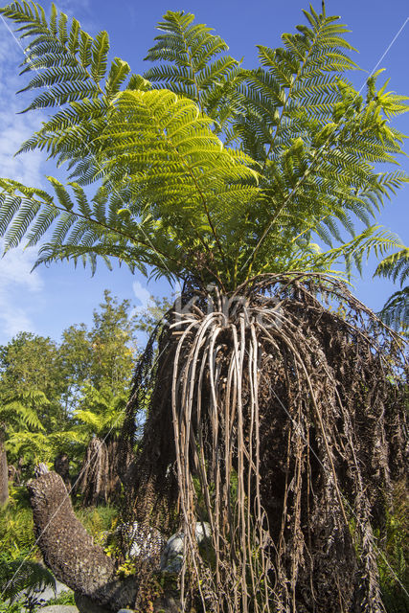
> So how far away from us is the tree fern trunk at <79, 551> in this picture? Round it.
Roughly 236 centimetres from the viewpoint.
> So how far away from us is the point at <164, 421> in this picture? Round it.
Roughly 137 centimetres from the viewpoint.
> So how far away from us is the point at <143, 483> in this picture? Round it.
Roughly 129 centimetres from the viewpoint.
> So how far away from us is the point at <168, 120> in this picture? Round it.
Roughly 124 centimetres from the viewpoint.
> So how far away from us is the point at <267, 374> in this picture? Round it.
Roughly 128 centimetres from the viewpoint.
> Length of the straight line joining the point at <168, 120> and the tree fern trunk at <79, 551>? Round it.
roughly 219 centimetres
